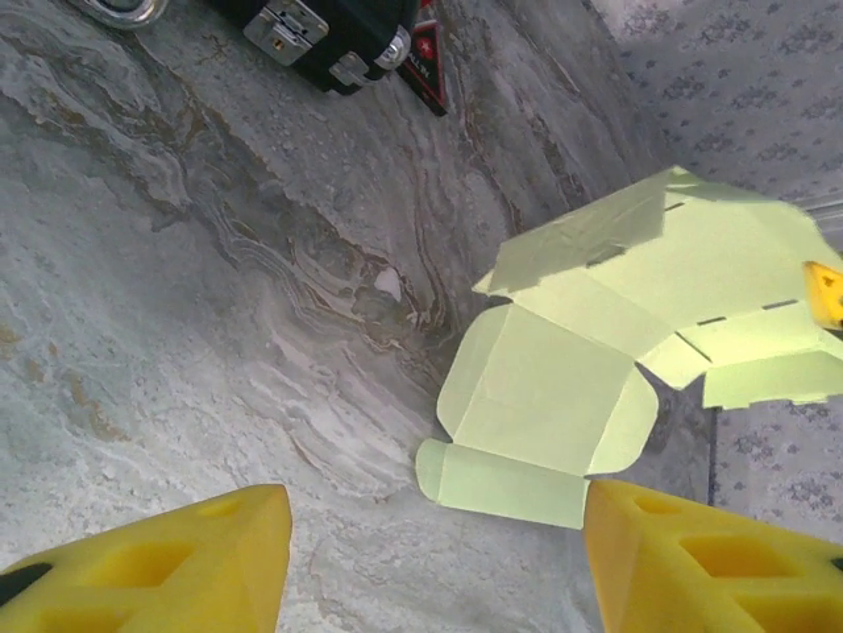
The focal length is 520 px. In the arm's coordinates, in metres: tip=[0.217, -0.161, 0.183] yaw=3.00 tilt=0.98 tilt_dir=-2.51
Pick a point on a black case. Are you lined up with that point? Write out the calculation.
Black case: at (335, 42)
Spot straight below the gripper: (130, 451)
Error right in the picture ≈ 0.058 m
Error up in the picture ≈ 0.191 m
Picture right, in the arm's axes = (cos(yaw), sin(yaw)) = (cos(3.00), sin(3.00)) = (-0.990, 0.141)
Picture up, in the arm's axes = (-sin(yaw), cos(yaw)) = (-0.141, -0.990)
Move = error right · picture right + error up · picture up = 0.058 · (-0.990, 0.141) + 0.191 · (-0.141, -0.990) = (-0.084, -0.181) m
Goal = tip + move = (0.217, -0.161) + (-0.084, -0.181) = (0.133, -0.342) m
Distance to move = √((-0.084)² + (-0.181)²) = 0.200 m
Lined up (within 0.02 m)? 0.200 ≥ 0.02, so no
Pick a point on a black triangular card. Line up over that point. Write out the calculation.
Black triangular card: at (419, 71)
Spot straight below the gripper: (130, 451)
Error right in the picture ≈ 0.149 m
Error up in the picture ≈ 0.238 m
Picture right, in the arm's axes = (cos(yaw), sin(yaw)) = (cos(3.00), sin(3.00)) = (-0.990, 0.141)
Picture up, in the arm's axes = (-sin(yaw), cos(yaw)) = (-0.141, -0.990)
Move = error right · picture right + error up · picture up = 0.149 · (-0.990, 0.141) + 0.238 · (-0.141, -0.990) = (-0.181, -0.215) m
Goal = tip + move = (0.217, -0.161) + (-0.181, -0.215) = (0.036, -0.376) m
Distance to move = √((-0.181)² + (-0.215)²) = 0.281 m
Lined up to begin with (within 0.02 m)? 0.281 ≥ 0.02, so no
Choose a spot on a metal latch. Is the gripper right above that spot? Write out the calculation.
Metal latch: at (285, 29)
Spot straight below the gripper: (130, 451)
Error right in the picture ≈ 0.037 m
Error up in the picture ≈ 0.193 m
Picture right, in the arm's axes = (cos(yaw), sin(yaw)) = (cos(3.00), sin(3.00)) = (-0.990, 0.141)
Picture up, in the arm's axes = (-sin(yaw), cos(yaw)) = (-0.141, -0.990)
Move = error right · picture right + error up · picture up = 0.037 · (-0.990, 0.141) + 0.193 · (-0.141, -0.990) = (-0.064, -0.186) m
Goal = tip + move = (0.217, -0.161) + (-0.064, -0.186) = (0.153, -0.347) m
Distance to move = √((-0.064)² + (-0.186)²) = 0.197 m
Lined up (within 0.02 m)? 0.197 ≥ 0.02, so no
